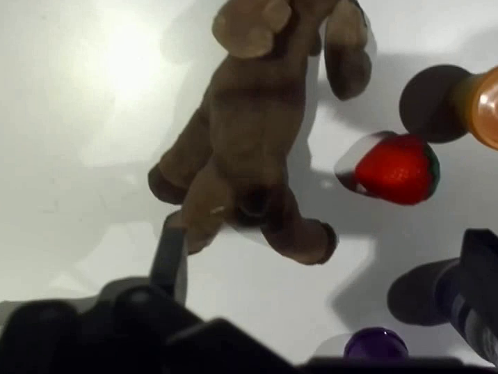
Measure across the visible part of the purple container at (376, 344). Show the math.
Physical size ≈ 3.9 cm
Edges: (347, 343), (404, 343)
Size in the image = 404 - 347 = 57 px
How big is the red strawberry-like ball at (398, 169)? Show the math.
Physical size ≈ 4.5 cm
Edges: (374, 145), (427, 198)
Size in the image = sqrt((427 - 374)^2 + (198 - 145)^2) = 75 px
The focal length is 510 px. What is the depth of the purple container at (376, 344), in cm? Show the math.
Depth = focal length * physical size / size in the image = 510 * 3.9 / 57 = 34.9 cm
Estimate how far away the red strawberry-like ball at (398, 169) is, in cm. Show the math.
Depth = focal length * physical size / size in the image = 510 * 4.5 / 75 = 30.6 cm
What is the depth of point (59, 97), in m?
0.34
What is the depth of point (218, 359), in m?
0.09
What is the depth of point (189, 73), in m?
0.34
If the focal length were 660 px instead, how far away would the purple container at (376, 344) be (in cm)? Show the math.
Depth = focal length * physical size / size in the image = 660 * 3.9 / 57 = 45.2 cm
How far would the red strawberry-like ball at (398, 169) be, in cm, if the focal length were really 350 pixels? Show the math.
Depth = focal length * physical size / size in the image = 350 * 4.5 / 75 = 21.0 cm
